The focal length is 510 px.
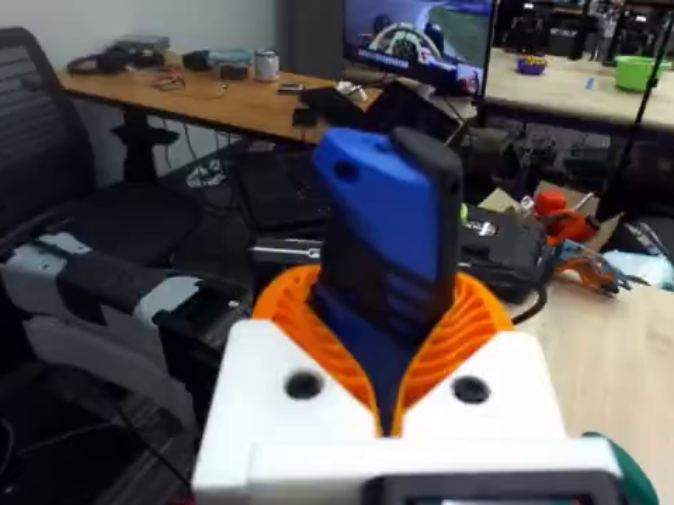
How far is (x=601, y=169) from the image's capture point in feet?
8.81

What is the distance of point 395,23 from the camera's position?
1534 mm

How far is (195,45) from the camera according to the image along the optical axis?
8.919 feet

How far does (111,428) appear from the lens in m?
1.59

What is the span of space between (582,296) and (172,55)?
2.04 meters

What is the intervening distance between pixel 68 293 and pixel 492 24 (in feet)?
4.00

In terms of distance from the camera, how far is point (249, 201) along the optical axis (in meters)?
0.97

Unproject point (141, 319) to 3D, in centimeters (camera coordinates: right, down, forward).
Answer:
(-15.2, 5.2, 41.2)

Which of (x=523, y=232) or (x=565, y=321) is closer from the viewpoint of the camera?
(x=565, y=321)

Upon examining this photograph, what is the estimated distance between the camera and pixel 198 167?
295.5cm

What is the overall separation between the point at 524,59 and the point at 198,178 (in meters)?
1.83

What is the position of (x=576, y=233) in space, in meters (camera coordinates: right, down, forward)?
(0.520, -0.041, 1.083)

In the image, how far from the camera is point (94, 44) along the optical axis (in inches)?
86.44

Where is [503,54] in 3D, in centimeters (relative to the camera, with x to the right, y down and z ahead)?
(88.5, -105.9, 266.2)

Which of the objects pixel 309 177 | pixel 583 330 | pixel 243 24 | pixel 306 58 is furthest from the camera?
pixel 306 58

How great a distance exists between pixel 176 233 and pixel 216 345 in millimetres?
1367

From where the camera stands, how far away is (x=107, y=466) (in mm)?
1489

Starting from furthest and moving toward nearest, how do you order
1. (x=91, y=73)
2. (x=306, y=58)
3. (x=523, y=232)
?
1. (x=306, y=58)
2. (x=91, y=73)
3. (x=523, y=232)

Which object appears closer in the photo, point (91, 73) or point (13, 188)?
point (13, 188)

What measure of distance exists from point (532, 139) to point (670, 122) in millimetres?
1195

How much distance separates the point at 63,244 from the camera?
484 millimetres

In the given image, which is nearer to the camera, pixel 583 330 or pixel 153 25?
pixel 583 330

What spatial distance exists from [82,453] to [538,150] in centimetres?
262.7
